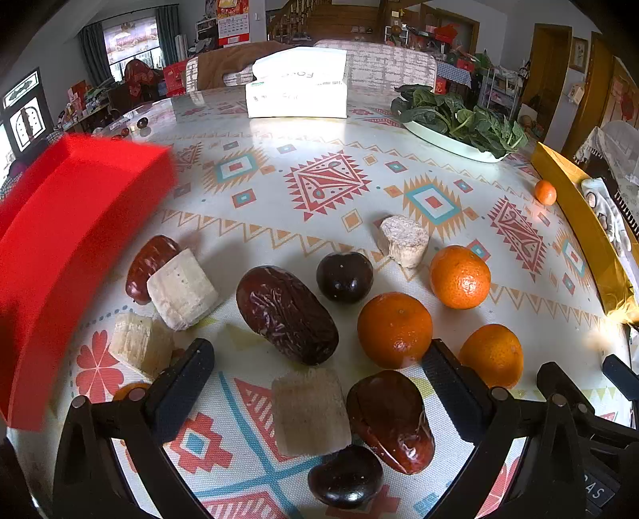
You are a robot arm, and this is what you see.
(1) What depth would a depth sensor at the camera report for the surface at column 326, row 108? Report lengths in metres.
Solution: 0.278 m
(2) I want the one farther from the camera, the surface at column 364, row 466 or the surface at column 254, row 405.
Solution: The surface at column 254, row 405
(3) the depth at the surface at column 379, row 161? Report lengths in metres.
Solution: 0.221 m
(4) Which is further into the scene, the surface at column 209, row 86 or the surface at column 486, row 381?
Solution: The surface at column 209, row 86
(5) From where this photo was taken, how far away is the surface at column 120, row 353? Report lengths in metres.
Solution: 0.077 m
